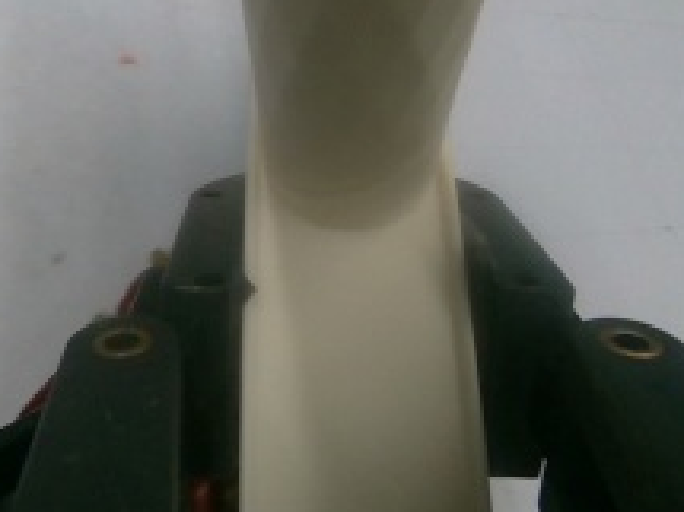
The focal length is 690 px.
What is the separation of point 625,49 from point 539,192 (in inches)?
3.68

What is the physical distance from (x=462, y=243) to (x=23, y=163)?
0.10m

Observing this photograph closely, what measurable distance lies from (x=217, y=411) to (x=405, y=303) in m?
0.03

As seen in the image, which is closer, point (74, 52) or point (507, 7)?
point (74, 52)

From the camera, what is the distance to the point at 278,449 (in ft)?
0.25

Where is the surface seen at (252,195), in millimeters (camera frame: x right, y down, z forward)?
(-12, -8, 95)

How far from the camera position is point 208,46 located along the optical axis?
185mm

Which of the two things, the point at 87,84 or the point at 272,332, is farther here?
the point at 87,84

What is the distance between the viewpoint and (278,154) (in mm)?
91

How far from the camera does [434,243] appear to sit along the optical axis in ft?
0.30

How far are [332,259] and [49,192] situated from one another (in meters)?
0.09

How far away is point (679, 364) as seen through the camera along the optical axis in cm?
7.2

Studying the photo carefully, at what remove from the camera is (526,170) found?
21.1 centimetres

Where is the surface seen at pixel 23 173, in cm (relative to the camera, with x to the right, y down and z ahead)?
(-7.1, -1.8, 14.7)

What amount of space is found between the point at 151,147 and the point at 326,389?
103 mm

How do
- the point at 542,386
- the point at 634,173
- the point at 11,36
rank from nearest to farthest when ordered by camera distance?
the point at 542,386 < the point at 11,36 < the point at 634,173

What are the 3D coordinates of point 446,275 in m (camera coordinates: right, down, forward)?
(0.013, 0.002, 0.090)

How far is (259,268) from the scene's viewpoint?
0.09m

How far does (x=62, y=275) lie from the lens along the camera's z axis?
0.462ft

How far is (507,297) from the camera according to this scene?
81 mm

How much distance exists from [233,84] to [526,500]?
0.12 m

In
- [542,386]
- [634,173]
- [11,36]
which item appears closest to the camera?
[542,386]

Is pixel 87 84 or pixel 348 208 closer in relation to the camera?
pixel 348 208
